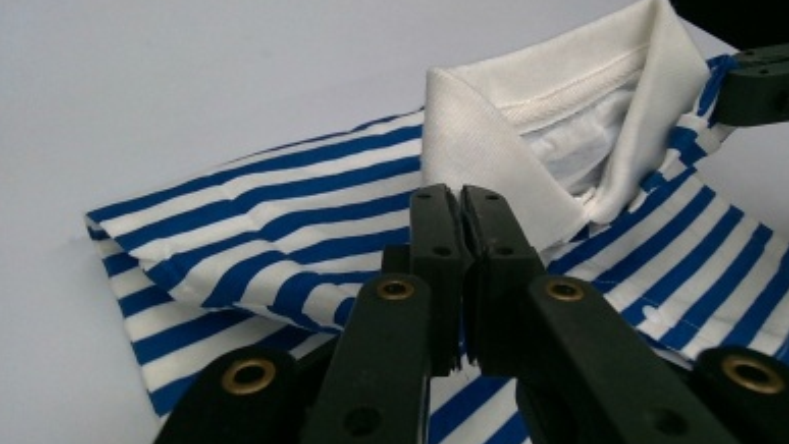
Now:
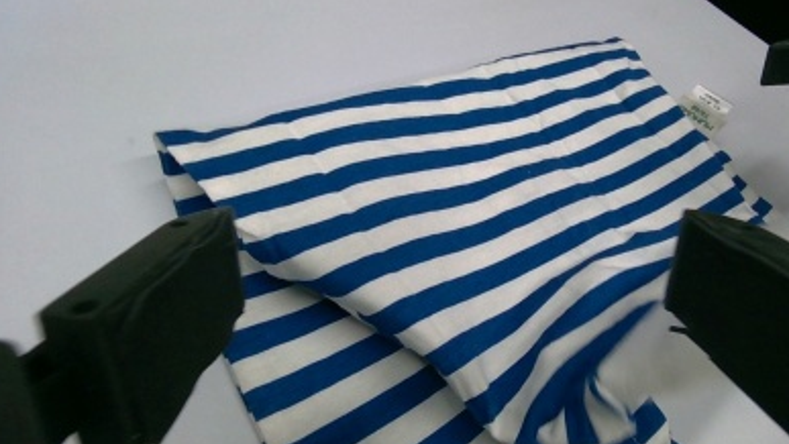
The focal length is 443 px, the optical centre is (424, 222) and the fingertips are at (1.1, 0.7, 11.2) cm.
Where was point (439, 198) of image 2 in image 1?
[357, 210]
